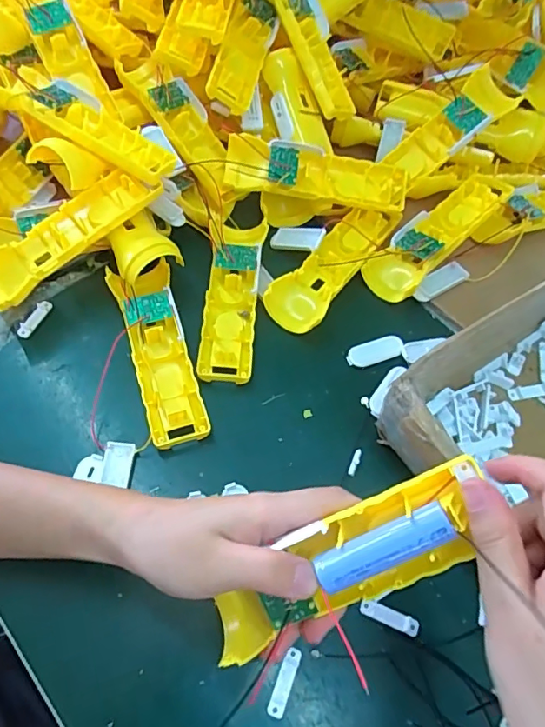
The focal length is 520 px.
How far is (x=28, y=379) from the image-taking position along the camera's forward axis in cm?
39.8

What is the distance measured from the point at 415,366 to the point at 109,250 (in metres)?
0.282

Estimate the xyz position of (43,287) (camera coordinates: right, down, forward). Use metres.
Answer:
(-0.197, -0.065, 0.436)

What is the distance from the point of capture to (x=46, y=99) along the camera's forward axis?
0.410 m

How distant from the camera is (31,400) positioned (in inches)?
15.31

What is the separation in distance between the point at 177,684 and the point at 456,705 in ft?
0.544

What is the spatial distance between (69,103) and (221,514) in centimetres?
36.2

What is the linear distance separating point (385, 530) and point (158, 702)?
181 mm

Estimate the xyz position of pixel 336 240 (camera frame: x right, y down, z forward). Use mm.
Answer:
(57, -111, 467)

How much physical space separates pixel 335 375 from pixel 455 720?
0.774ft

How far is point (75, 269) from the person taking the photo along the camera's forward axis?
1.480 feet

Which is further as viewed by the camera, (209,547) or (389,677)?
(389,677)

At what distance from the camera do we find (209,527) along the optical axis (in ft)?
0.844

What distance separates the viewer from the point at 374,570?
237mm

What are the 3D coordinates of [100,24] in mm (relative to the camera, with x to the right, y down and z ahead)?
(-166, -325, 489)

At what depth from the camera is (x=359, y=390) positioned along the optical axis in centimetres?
41.5

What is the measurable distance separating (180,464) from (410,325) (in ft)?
0.744

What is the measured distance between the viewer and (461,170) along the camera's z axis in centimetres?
53.1

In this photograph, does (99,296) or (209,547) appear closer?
(209,547)

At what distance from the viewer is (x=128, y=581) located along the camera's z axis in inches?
13.13

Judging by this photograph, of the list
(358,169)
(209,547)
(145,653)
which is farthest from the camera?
(358,169)

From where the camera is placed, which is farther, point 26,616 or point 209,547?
point 26,616

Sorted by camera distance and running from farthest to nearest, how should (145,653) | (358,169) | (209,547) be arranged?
(358,169) → (145,653) → (209,547)
